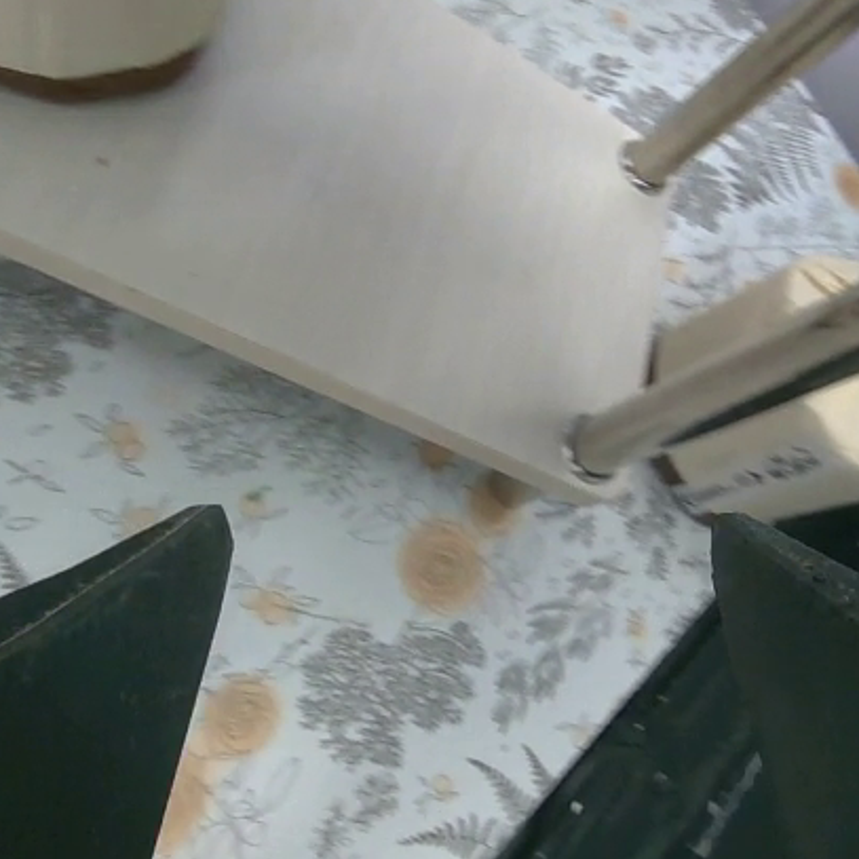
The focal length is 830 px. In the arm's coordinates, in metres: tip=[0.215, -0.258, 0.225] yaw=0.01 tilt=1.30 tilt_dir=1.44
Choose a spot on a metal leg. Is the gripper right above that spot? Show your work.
Metal leg: pixel (748, 72)
Where the gripper would land: (220, 649)
Error right in the picture ≈ 0.157 m
Error up in the picture ≈ 0.231 m
Picture right, in the arm's axes = (cos(yaw), sin(yaw)) = (cos(0.01), sin(0.01)) = (1.000, 0.010)
Picture up, in the arm's axes = (-sin(yaw), cos(yaw)) = (-0.010, 1.000)
Move = error right × picture right + error up × picture up = 0.157 × (1.000, 0.010) + 0.231 × (-0.010, 1.000) = (0.155, 0.233) m
New position = tip + move = (0.215, -0.258) + (0.155, 0.233) = (0.370, -0.025) m
Length of the move = √(0.155² + 0.233²) = 0.280 m
Lined up (within 0.02 m)? 0.280 ≥ 0.02, so no
